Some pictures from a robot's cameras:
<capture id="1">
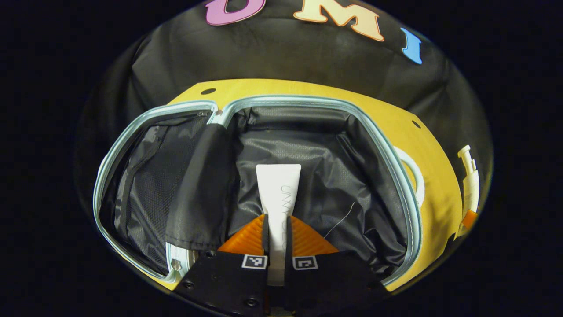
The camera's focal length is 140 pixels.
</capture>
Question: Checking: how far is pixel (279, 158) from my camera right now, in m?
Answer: roughly 0.201 meters

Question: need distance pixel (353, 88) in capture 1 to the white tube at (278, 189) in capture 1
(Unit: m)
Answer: roughly 0.577 meters

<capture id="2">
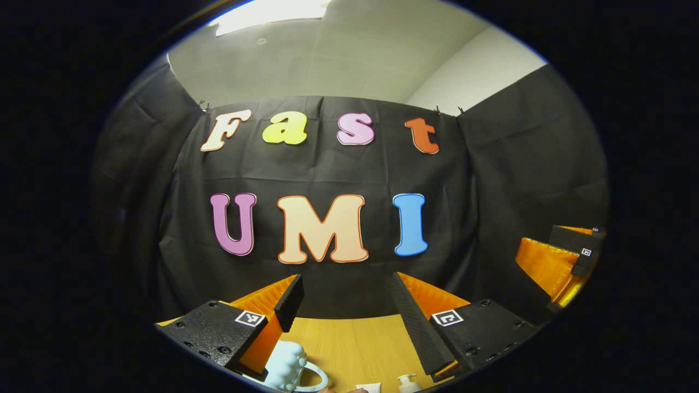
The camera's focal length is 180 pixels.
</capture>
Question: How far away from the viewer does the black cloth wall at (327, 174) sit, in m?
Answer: roughly 0.709 meters

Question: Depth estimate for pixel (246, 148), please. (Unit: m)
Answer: roughly 0.675 meters

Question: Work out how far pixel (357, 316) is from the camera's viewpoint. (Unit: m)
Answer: roughly 0.592 meters

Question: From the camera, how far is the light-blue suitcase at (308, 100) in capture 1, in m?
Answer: roughly 0.207 meters

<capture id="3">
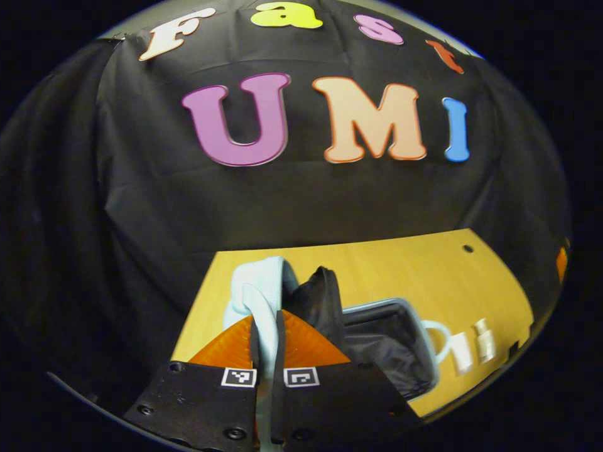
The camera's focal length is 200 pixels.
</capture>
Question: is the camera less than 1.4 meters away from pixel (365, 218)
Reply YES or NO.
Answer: YES

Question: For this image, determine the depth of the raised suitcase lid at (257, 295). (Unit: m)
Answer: roughly 0.132 meters

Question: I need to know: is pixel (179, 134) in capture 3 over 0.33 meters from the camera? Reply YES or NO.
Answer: YES

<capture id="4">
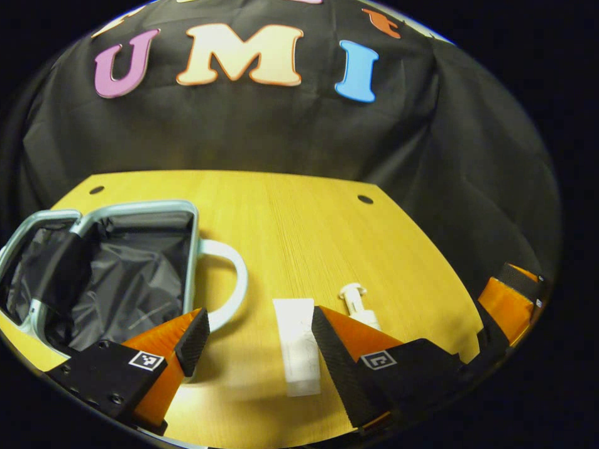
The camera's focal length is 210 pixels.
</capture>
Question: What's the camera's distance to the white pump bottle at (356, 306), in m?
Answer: roughly 0.245 meters

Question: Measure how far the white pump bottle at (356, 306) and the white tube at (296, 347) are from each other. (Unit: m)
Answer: roughly 0.099 meters

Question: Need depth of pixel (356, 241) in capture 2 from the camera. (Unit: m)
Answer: roughly 0.651 meters

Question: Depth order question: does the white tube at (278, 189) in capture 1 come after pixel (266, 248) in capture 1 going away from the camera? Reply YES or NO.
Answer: YES

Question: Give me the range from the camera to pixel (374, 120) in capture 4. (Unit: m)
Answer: roughly 0.587 meters

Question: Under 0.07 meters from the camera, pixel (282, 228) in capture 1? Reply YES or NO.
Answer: NO

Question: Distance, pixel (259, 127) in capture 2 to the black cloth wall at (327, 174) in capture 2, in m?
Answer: roughly 0.448 meters

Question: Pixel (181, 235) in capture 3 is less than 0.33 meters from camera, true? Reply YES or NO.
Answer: NO

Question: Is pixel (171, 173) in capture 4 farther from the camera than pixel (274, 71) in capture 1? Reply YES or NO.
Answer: YES

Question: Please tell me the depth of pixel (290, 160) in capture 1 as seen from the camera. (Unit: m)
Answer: roughly 0.199 meters

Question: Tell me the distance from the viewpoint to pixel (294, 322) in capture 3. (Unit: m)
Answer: roughly 0.116 meters

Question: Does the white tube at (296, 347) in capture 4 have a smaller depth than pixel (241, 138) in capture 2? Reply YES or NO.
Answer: YES

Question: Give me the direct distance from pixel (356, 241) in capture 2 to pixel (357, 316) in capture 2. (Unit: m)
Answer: roughly 0.393 meters

